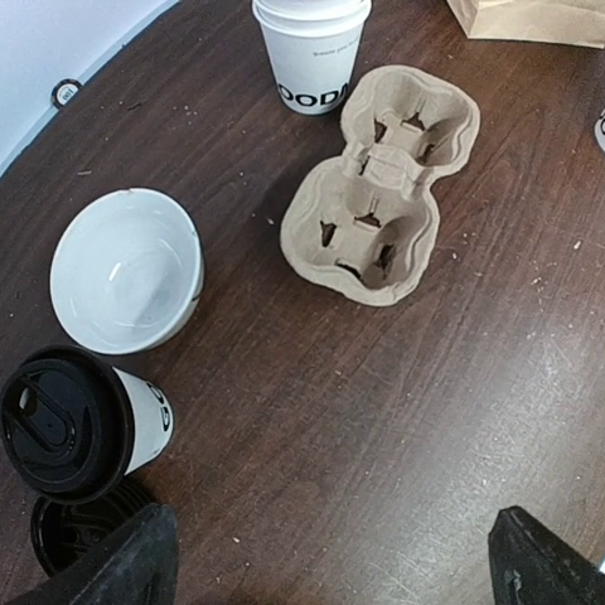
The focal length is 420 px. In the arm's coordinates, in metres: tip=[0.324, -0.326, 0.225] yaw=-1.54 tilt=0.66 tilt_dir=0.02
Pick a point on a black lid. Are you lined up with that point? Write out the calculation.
Black lid: pixel (64, 409)
Going straight down, the gripper lands at: (332, 456)
Gap right in the picture ≈ -0.138 m
Gap up in the picture ≈ 0.026 m
Picture right, in the arm's axes = (cos(yaw), sin(yaw)) = (cos(-1.54), sin(-1.54)) = (0.031, -1.000)
Picture up, in the arm's axes = (-sin(yaw), cos(yaw)) = (1.000, 0.031)
Move = gap right · picture right + gap up · picture up = -0.138 · (0.031, -1.000) + 0.026 · (1.000, 0.031) = (0.022, 0.139) m
Goal = tip + move = (0.324, -0.326) + (0.022, 0.139) = (0.346, -0.187) m
Length of the move = √(0.022² + 0.139²) = 0.141 m
Lined up (within 0.02 m)? 0.141 ≥ 0.02, so no
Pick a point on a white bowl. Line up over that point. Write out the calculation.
White bowl: pixel (126, 271)
Going straight down, the gripper lands at: (332, 456)
Gap right in the picture ≈ -0.162 m
Gap up in the picture ≈ 0.134 m
Picture right, in the arm's axes = (cos(yaw), sin(yaw)) = (cos(-1.54), sin(-1.54)) = (0.031, -1.000)
Picture up, in the arm's axes = (-sin(yaw), cos(yaw)) = (1.000, 0.031)
Move = gap right · picture right + gap up · picture up = -0.162 · (0.031, -1.000) + 0.134 · (1.000, 0.031) = (0.129, 0.166) m
Goal = tip + move = (0.324, -0.326) + (0.129, 0.166) = (0.453, -0.160) m
Length of the move = √(0.129² + 0.166²) = 0.210 m
Lined up before moving (within 0.02 m)? 0.210 ≥ 0.02, so no
